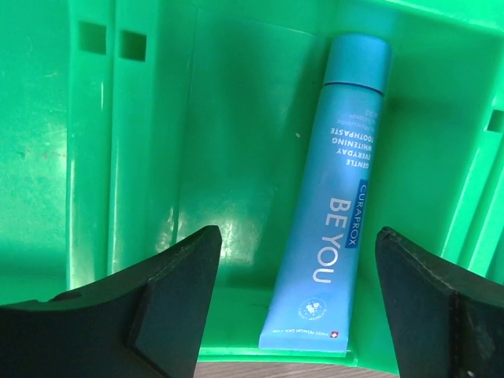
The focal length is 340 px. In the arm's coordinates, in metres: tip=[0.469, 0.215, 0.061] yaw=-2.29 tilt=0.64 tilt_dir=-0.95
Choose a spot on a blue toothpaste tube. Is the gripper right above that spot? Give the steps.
Blue toothpaste tube: pixel (307, 323)
Where the gripper would land: (293, 231)
Offset right in the picture ~ 0.005 m
Offset up in the picture ~ -0.044 m
Picture right, in the arm's axes = (cos(yaw), sin(yaw)) = (cos(-2.29), sin(-2.29)) = (-0.659, -0.752)
Picture up, in the arm's axes = (-sin(yaw), cos(yaw)) = (0.752, -0.659)
Move = offset right * picture right + offset up * picture up = 0.005 * (-0.659, -0.752) + (-0.044) * (0.752, -0.659) = (-0.036, 0.025) m
Goal = tip + move = (0.469, 0.215) + (-0.036, 0.025) = (0.433, 0.240) m
Distance to move = sqrt((-0.036)**2 + 0.025**2) = 0.044 m
Lined up (within 0.02 m)? 0.044 >= 0.02, so no
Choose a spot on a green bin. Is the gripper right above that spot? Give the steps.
Green bin: pixel (189, 63)
Where the gripper would land: (293, 231)
Offset right in the picture ~ -0.044 m
Offset up in the picture ~ 0.073 m
Picture right, in the arm's axes = (cos(yaw), sin(yaw)) = (cos(-2.29), sin(-2.29)) = (-0.659, -0.752)
Picture up, in the arm's axes = (-sin(yaw), cos(yaw)) = (0.752, -0.659)
Move = offset right * picture right + offset up * picture up = -0.044 * (-0.659, -0.752) + 0.073 * (0.752, -0.659) = (0.084, -0.015) m
Goal = tip + move = (0.469, 0.215) + (0.084, -0.015) = (0.553, 0.200) m
Distance to move = sqrt(0.084**2 + (-0.015)**2) = 0.085 m
Lined up (within 0.02 m)? 0.085 >= 0.02, so no
